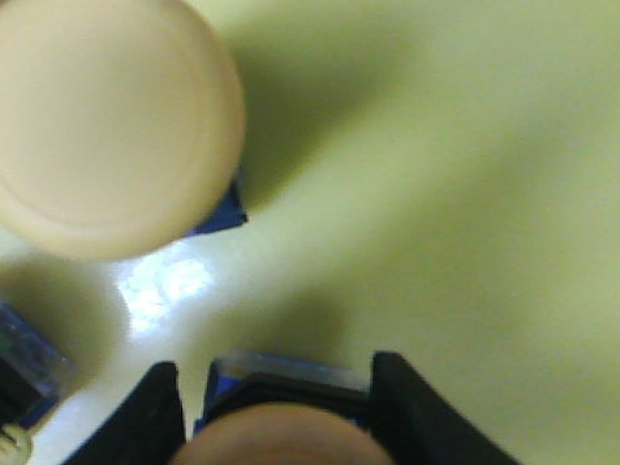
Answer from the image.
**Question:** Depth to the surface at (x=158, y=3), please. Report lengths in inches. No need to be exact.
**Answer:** 3

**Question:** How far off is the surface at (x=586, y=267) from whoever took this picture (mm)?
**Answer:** 165

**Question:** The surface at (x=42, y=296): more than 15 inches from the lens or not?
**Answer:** no

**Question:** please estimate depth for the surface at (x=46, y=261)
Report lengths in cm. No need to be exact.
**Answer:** 16

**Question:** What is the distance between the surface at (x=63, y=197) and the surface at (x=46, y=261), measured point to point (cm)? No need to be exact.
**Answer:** 8

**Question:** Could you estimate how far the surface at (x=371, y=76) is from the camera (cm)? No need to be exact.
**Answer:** 16

